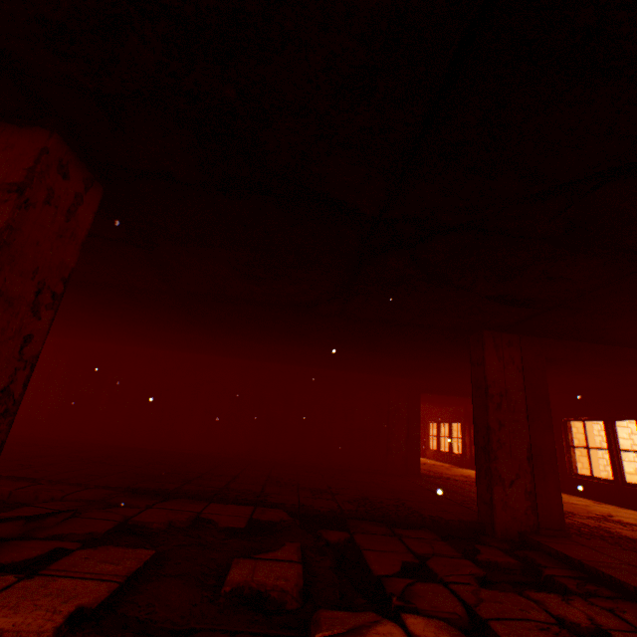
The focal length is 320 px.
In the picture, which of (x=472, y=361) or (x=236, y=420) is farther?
(x=236, y=420)

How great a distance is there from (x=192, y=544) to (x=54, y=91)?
138 inches

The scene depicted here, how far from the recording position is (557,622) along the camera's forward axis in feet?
6.87

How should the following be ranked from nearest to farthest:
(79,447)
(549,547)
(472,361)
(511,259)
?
(511,259) → (549,547) → (472,361) → (79,447)

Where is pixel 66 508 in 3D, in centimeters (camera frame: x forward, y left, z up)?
(312, 247, -186)

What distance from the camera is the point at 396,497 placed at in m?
5.39

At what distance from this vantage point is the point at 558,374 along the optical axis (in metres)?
7.14

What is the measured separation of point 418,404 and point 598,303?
21.0 feet

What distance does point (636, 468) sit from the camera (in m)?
38.8

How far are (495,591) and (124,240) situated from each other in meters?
4.74

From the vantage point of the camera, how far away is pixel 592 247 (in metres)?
2.71

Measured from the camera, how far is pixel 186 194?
2695 millimetres

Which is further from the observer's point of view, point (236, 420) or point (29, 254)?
point (236, 420)

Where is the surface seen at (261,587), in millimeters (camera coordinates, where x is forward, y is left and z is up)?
(2074, 373, -1753)

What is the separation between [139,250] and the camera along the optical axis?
3.68 metres

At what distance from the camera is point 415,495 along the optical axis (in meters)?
5.78

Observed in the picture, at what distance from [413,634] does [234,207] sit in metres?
3.17

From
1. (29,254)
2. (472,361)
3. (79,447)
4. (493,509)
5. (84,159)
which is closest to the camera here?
(29,254)

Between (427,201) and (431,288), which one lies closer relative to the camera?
(427,201)

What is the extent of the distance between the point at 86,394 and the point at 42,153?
347 inches

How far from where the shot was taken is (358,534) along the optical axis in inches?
138

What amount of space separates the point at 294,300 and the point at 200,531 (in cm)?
295

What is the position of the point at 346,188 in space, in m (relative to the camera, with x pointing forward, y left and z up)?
(2.24, -0.20, 0.92)
